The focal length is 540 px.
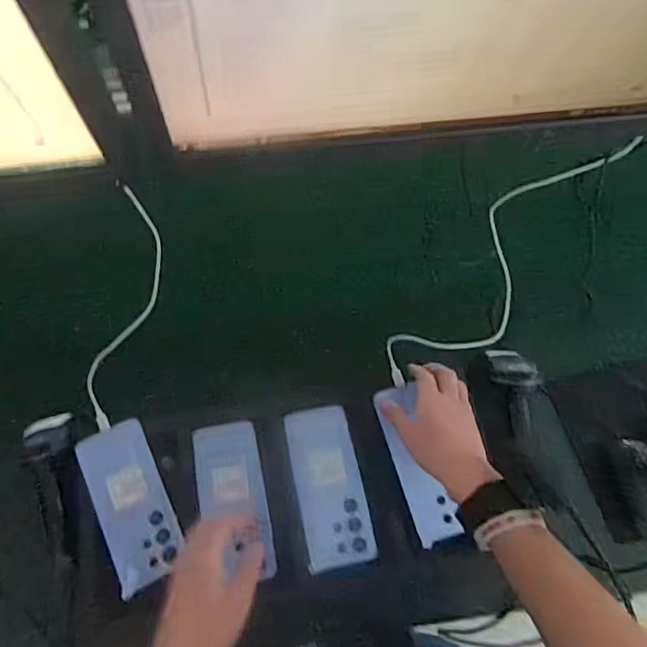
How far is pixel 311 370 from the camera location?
713 millimetres

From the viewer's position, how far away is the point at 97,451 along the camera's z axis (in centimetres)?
64.1

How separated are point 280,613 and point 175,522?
5.78 inches

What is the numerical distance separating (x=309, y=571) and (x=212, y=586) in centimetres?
18.5

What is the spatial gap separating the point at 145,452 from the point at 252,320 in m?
0.200

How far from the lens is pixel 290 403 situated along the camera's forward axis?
703mm

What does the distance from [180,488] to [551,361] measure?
0.507 m

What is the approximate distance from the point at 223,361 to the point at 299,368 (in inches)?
3.85

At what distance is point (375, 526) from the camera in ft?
2.226

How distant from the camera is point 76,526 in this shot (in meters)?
0.645

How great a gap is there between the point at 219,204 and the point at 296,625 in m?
0.481

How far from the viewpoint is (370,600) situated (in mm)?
652

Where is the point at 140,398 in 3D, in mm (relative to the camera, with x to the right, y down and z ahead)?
(-224, 89, 666)

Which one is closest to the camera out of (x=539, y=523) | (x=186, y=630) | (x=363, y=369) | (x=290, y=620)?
(x=186, y=630)

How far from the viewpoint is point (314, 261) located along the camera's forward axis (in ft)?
2.348

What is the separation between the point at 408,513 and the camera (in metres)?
0.686

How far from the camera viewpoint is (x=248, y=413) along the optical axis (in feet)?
2.268

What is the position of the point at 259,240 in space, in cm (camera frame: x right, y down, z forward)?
(-8.5, -10.9, 70.1)

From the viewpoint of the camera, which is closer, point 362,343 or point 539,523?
point 539,523

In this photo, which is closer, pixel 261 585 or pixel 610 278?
pixel 261 585

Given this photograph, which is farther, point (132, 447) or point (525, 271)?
point (525, 271)

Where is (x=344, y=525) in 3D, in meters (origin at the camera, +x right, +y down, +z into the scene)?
(0.020, 0.224, 0.675)

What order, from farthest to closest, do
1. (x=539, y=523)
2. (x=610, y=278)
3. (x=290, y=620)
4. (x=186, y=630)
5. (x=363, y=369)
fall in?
(x=610, y=278)
(x=363, y=369)
(x=290, y=620)
(x=539, y=523)
(x=186, y=630)
